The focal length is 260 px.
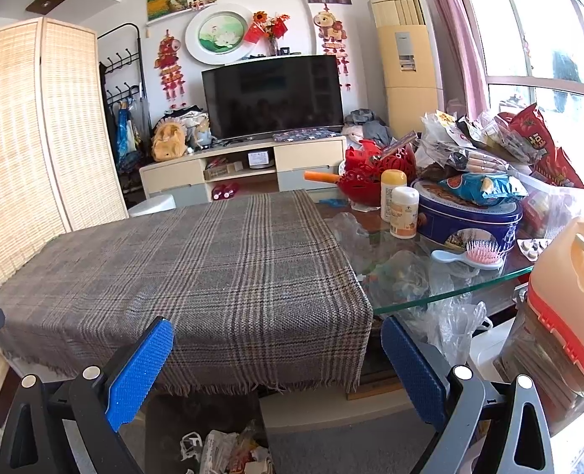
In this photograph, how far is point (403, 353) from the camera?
8.6cm

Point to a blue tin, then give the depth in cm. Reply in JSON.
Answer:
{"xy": [469, 223], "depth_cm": 34.8}

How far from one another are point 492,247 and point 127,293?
1.934 ft

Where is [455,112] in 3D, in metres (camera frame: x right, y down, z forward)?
(1.263, -0.956, 1.515)

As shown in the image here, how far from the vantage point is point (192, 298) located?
0.328m

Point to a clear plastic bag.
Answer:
(452, 324)

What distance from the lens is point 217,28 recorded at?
1.630 m

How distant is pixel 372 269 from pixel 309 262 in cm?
9.5

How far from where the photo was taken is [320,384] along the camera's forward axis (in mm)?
331

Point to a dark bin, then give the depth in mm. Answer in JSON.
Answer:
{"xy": [175, 425], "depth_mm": 361}

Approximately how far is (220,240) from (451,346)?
0.435 meters

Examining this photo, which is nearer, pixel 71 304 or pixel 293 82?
pixel 71 304

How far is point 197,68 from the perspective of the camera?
1.778m

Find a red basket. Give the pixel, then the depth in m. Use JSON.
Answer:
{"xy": [376, 169], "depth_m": 0.506}

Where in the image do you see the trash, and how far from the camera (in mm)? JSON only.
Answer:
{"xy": [233, 463], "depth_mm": 316}

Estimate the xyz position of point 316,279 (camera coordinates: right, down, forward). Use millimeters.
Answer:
(33, 57, 346)

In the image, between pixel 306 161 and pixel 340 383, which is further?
pixel 306 161

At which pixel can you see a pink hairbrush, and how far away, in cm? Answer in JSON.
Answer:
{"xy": [482, 255], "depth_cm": 32.1}

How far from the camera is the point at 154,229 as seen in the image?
59.7 centimetres

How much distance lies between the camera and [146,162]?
6.060 feet

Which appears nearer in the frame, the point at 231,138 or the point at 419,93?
the point at 419,93

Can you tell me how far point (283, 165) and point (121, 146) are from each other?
145.8cm

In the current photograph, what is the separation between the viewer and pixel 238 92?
1.792 m
